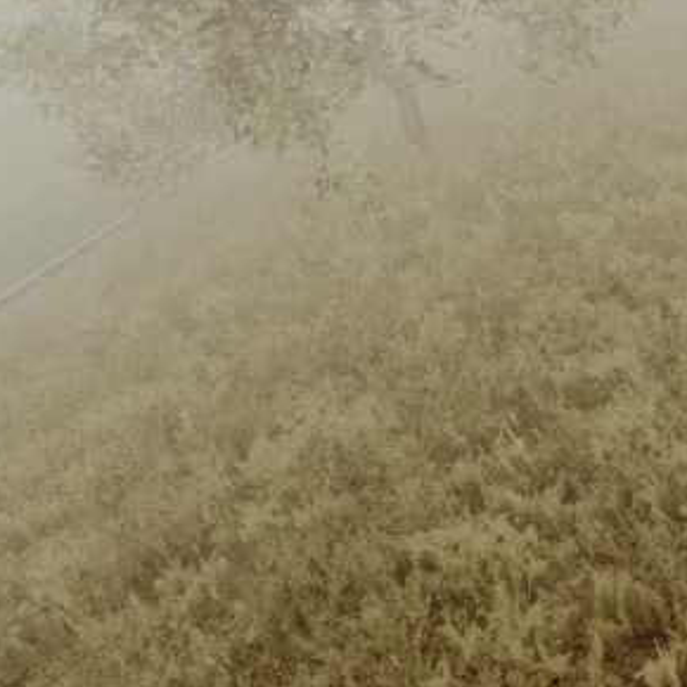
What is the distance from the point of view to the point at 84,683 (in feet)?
16.2

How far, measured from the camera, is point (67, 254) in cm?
1430

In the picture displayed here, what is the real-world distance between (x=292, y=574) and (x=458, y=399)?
2.03m

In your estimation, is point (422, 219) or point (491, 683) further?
point (422, 219)

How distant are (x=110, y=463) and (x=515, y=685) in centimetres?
447

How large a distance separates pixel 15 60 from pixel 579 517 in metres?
9.67

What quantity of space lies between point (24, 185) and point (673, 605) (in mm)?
24395

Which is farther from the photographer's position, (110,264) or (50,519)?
(110,264)

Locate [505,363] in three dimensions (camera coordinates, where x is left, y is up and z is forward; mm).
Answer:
(-1249, -131, 5769)

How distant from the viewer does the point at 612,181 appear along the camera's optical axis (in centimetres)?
848

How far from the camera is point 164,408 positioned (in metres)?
7.76

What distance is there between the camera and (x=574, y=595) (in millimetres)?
4492

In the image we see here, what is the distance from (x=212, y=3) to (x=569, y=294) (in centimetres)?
464

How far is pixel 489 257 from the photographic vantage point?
6979 millimetres

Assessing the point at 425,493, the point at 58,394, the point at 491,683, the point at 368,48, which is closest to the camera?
the point at 491,683

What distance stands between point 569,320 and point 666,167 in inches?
106

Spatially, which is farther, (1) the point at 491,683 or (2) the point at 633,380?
(2) the point at 633,380

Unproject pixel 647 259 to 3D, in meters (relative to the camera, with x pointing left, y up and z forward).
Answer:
(-2.79, 0.76, 6.61)

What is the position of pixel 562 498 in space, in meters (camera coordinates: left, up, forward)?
(-1.43, -0.96, 4.98)

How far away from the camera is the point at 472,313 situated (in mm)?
7392

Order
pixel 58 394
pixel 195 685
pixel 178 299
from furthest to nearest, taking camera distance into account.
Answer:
pixel 178 299 → pixel 58 394 → pixel 195 685

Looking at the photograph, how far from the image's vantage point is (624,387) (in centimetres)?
524

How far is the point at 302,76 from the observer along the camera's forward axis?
7.62m
